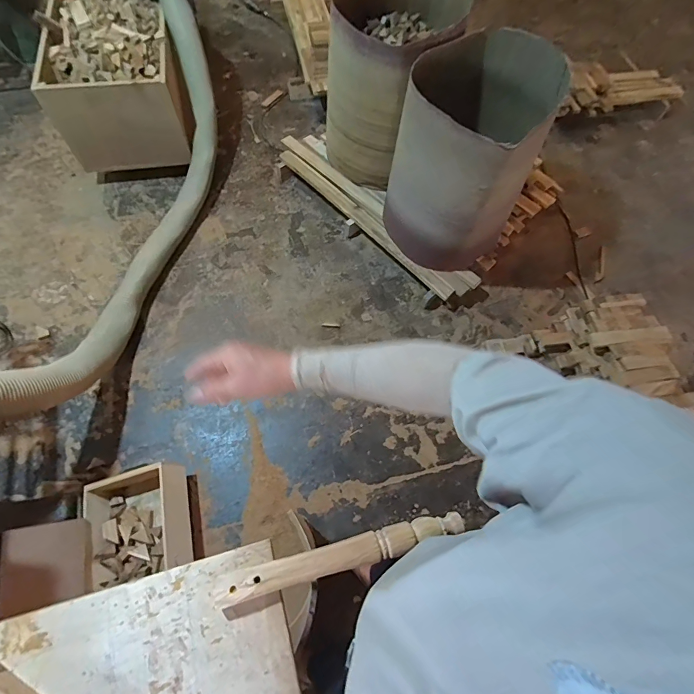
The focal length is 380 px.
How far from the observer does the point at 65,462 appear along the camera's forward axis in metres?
1.523

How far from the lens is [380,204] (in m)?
2.013

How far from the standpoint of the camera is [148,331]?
1.772 metres

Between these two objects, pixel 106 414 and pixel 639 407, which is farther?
pixel 106 414

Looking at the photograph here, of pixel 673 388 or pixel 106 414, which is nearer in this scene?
pixel 673 388

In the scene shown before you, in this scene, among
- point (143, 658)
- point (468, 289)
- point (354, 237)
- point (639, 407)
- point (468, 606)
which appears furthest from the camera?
point (354, 237)

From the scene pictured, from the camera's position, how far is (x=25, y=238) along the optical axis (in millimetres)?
1986

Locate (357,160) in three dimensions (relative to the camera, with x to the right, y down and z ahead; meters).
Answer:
(0.054, -0.979, 1.993)

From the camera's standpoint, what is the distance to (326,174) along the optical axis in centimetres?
212.7

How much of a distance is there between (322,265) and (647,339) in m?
1.403

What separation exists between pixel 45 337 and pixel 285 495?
4.333 ft

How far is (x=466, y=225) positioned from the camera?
1.557m

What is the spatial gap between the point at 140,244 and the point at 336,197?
3.534 feet

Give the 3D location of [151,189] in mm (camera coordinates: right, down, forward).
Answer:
(-1125, -906, 2178)

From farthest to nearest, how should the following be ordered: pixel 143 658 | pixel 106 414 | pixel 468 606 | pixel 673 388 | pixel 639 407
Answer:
pixel 106 414 > pixel 673 388 > pixel 143 658 > pixel 468 606 > pixel 639 407

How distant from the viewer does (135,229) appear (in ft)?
6.708

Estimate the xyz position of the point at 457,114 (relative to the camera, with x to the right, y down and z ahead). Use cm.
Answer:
(55.7, -117.4, 191.0)

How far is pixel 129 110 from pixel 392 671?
7.757ft

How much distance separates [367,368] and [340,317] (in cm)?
137.7

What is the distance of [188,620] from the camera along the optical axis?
0.546 meters

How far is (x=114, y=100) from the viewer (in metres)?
1.812

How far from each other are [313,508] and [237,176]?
6.218 ft

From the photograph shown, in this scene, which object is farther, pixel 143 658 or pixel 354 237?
pixel 354 237
